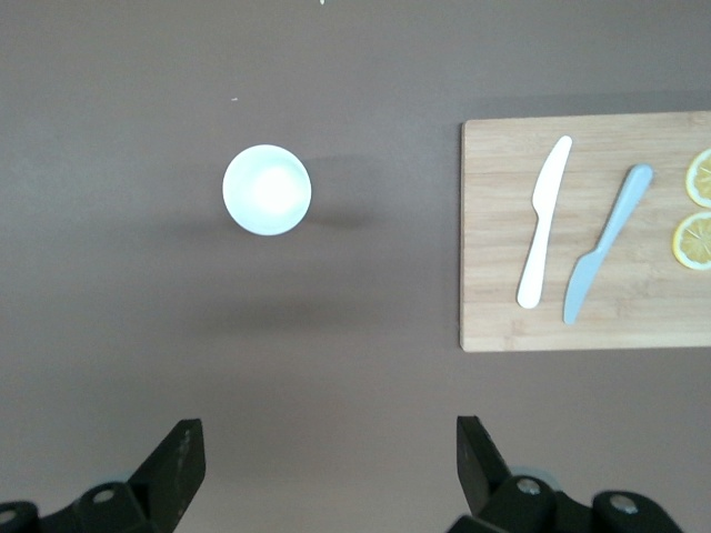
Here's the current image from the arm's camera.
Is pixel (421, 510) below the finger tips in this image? yes
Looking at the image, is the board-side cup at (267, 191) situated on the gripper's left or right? left
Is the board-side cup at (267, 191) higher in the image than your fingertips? yes
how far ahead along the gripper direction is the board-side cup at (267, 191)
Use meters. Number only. 0.240
